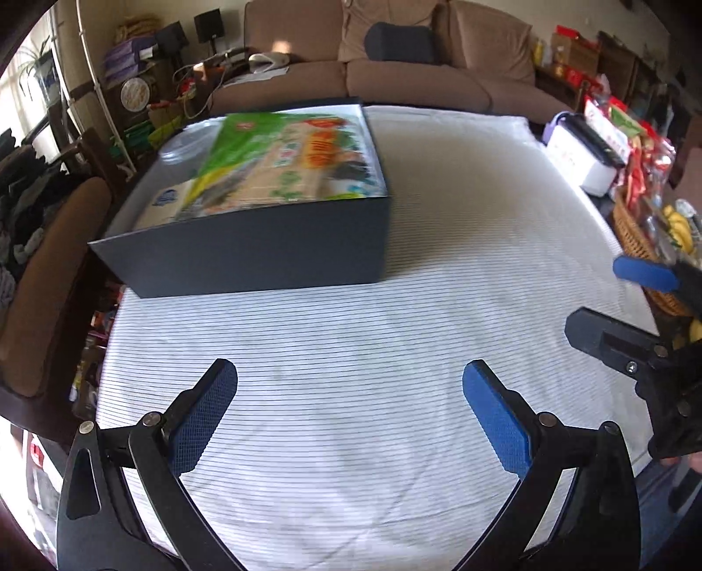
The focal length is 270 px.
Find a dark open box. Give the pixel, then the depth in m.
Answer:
[263,250], 0.238 m

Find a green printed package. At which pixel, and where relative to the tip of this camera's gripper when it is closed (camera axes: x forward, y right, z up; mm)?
(289, 153), offset (148, -67, 182)

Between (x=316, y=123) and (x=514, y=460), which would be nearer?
(x=514, y=460)

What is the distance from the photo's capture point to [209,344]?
269mm

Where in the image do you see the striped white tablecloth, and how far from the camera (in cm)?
(351,333), 27.4 cm

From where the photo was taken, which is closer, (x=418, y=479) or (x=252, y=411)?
(x=418, y=479)

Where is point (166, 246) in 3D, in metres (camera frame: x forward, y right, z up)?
(0.221, -0.179, 0.037)

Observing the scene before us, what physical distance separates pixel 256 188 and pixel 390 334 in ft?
0.663

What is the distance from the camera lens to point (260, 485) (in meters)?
0.189

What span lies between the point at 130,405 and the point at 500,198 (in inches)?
24.37

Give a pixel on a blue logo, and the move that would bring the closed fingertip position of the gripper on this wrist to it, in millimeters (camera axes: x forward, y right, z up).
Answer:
(164,202), offset (167, -252, 146)

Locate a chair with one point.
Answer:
[52,272]

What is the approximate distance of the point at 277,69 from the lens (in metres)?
0.976

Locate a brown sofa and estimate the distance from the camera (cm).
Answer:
(417, 74), 88.3 cm

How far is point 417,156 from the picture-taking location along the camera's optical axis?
1.491 ft

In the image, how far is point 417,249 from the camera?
1.092ft

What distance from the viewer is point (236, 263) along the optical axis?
0.823ft

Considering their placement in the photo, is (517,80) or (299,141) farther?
(517,80)

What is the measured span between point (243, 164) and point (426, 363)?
30.3cm

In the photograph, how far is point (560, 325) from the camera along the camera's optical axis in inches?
10.29

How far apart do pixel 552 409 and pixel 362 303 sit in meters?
0.251

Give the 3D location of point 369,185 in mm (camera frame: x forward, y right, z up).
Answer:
(230, 18, 88)

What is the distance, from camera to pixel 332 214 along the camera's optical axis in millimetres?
209
